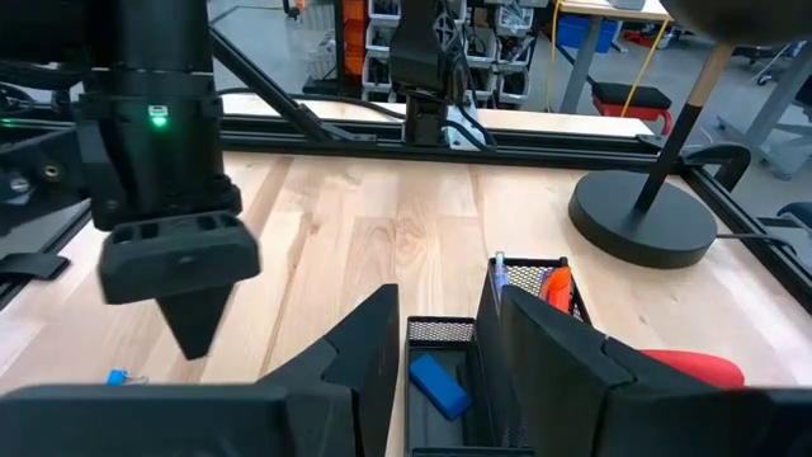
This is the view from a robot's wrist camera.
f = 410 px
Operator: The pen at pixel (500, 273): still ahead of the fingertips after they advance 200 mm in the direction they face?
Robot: no
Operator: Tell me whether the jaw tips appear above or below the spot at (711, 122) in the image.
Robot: The jaw tips appear below the spot at (711, 122) in the image.
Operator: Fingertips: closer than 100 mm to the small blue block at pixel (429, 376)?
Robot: no
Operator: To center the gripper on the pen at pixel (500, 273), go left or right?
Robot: That's right.
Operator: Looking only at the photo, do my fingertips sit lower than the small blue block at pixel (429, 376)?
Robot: No.
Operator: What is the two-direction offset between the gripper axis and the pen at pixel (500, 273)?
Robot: Shift 49 mm right and 65 mm down.
